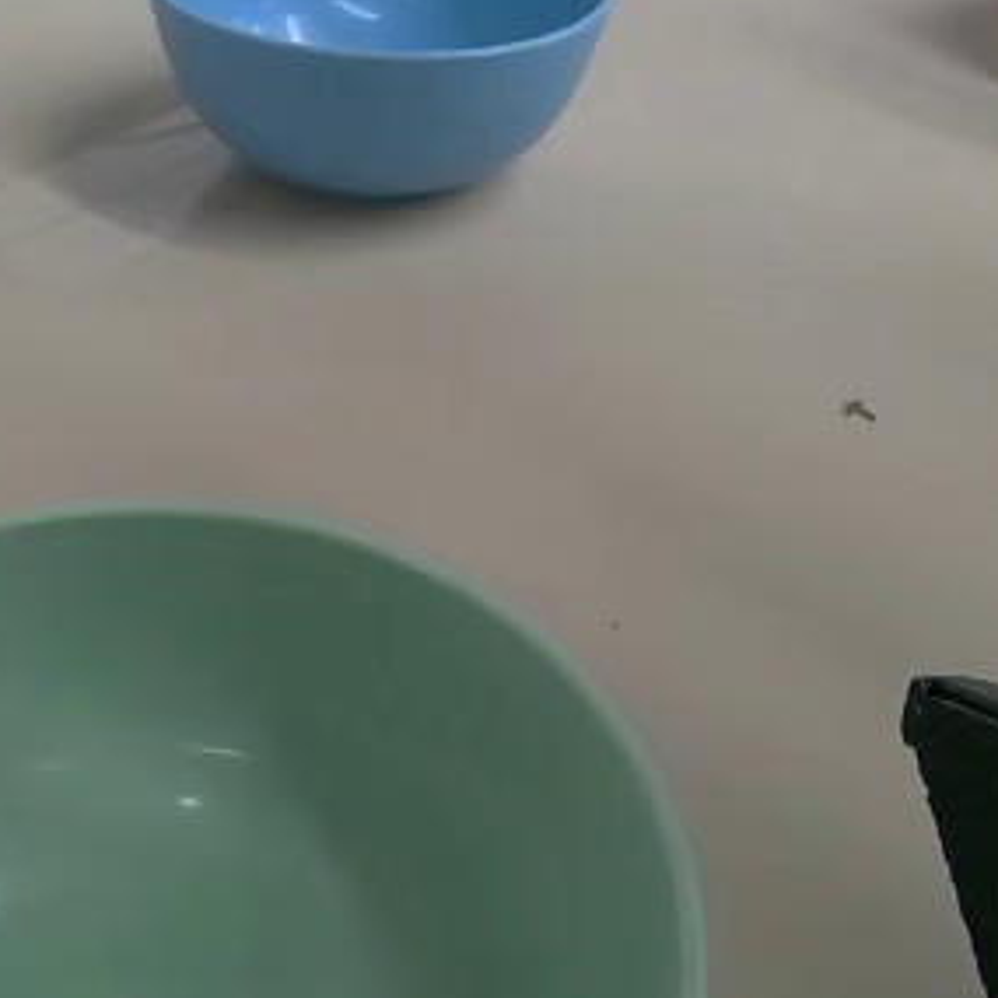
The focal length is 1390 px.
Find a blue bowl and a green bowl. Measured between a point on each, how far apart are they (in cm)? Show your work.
Blue bowl: pixel (372, 15), depth ≈ 44.0 cm
Green bowl: pixel (320, 996), depth ≈ 20.4 cm
Offset in the image plane ≈ 24.8 cm
Depth offset = 44.0 - 20.4 = 23.6 cm
Distance = √(offset in the image plane² + depth offset²) = √(24.8² + 23.6²) = 34.2 cm
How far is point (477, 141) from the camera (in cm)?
36.9
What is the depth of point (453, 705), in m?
0.206
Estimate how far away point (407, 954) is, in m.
0.204
